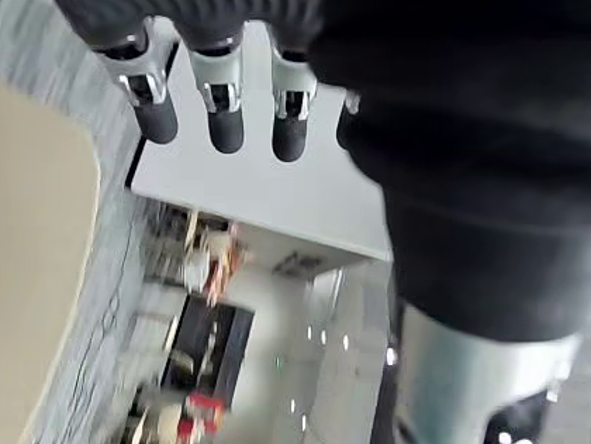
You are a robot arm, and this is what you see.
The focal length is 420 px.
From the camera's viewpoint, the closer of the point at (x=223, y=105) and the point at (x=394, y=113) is the point at (x=394, y=113).
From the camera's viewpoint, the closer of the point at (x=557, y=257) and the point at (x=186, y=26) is the point at (x=557, y=257).
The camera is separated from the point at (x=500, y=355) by 7.3 centimetres.
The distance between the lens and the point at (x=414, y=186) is 6.5 centimetres.
